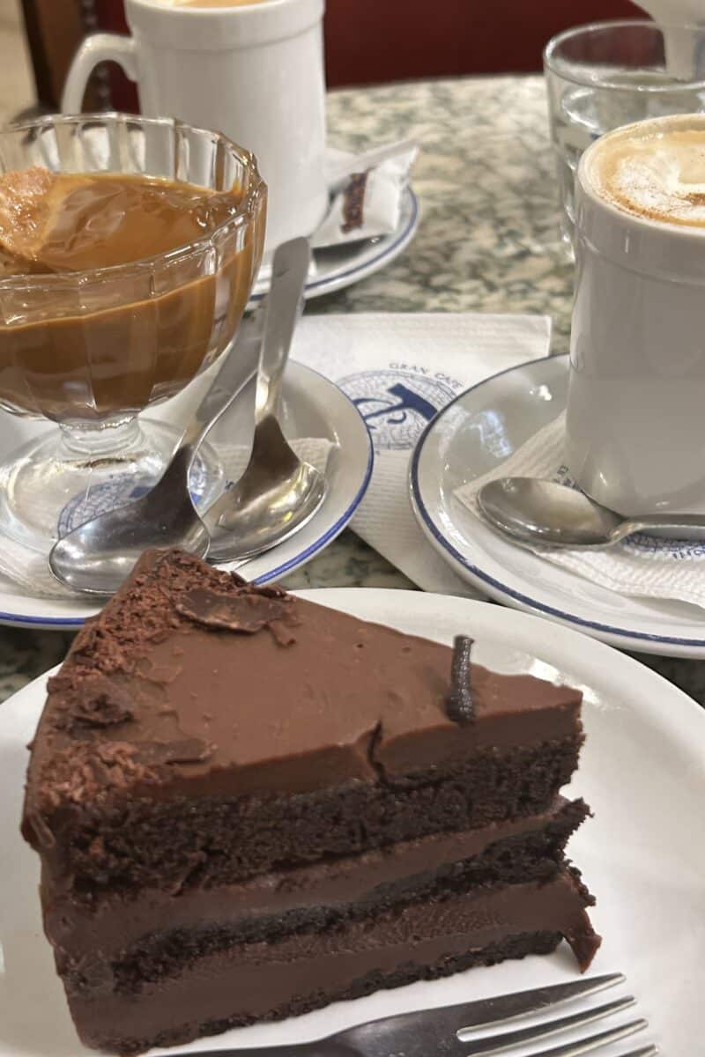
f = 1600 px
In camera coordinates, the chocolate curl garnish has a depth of 39 cm.
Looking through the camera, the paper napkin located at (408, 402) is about 58 cm away.
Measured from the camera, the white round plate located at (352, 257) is 66 cm away.
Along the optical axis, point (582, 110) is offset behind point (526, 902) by 22 cm.
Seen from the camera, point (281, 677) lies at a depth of 39 cm.
